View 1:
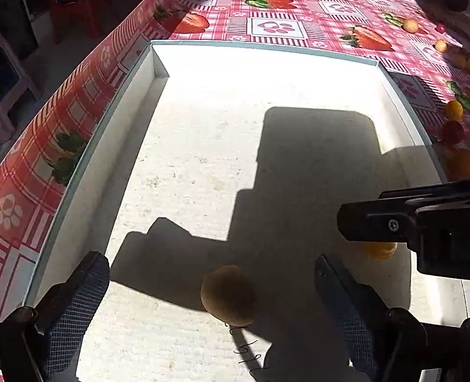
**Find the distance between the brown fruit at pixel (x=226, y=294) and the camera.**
11.3 cm.

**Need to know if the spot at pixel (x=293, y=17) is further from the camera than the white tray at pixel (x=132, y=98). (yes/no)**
Yes.

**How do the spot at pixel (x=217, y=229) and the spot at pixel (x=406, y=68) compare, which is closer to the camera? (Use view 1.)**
The spot at pixel (x=217, y=229).

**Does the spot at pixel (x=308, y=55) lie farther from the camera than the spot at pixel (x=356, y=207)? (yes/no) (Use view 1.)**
Yes.

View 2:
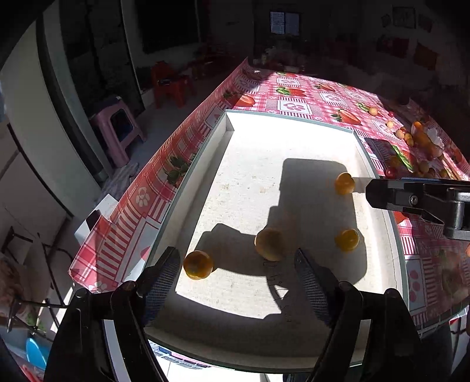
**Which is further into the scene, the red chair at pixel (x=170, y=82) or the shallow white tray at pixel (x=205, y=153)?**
The red chair.

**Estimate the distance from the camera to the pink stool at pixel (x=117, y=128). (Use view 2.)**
102.4 cm.

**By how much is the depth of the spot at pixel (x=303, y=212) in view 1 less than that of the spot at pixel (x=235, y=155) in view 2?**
7.0 cm.

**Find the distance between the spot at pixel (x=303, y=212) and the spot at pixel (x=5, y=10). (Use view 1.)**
194.5 cm.

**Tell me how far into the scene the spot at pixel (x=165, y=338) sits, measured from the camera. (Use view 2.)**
9.4 cm.

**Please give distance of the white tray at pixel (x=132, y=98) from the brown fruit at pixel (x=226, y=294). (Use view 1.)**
15.0 cm.

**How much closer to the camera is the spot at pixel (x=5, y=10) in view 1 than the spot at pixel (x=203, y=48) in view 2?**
151.6 cm.

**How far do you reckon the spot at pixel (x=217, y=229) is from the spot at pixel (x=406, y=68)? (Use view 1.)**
30.5 cm.

